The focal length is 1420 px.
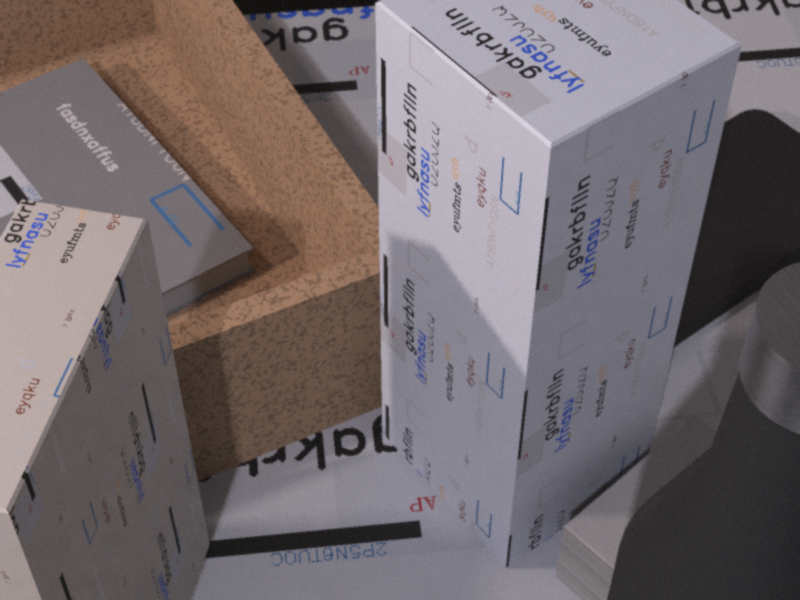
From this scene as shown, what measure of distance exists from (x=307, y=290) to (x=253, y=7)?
1.496 meters

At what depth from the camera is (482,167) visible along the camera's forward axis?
0.373m

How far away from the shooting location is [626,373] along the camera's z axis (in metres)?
0.451

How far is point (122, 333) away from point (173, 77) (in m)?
0.313

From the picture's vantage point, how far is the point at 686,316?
1.819ft

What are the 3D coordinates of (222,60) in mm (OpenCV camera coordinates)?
(-74, -99, 587)

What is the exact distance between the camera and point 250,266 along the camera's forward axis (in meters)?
0.578

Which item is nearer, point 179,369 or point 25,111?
point 179,369

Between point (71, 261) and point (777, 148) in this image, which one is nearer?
point (71, 261)

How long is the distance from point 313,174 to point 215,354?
89 millimetres

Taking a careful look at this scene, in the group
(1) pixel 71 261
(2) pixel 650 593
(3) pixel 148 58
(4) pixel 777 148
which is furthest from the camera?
(3) pixel 148 58

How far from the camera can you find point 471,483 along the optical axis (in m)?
0.479

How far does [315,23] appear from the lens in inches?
27.16

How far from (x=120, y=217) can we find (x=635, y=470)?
0.659 feet

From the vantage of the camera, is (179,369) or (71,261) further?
(179,369)

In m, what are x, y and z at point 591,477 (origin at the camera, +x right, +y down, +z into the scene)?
(0.066, 0.061, 0.486)

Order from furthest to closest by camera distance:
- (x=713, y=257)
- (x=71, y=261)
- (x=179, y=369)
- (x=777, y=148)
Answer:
(x=777, y=148) → (x=713, y=257) → (x=179, y=369) → (x=71, y=261)

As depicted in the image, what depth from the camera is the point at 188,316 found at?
22.10 inches

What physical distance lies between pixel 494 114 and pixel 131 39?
36.4 cm

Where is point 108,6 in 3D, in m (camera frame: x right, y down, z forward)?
(-0.136, -0.137, 0.660)

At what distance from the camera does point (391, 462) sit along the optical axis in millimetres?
519

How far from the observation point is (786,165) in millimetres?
611

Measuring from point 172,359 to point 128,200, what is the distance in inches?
7.24
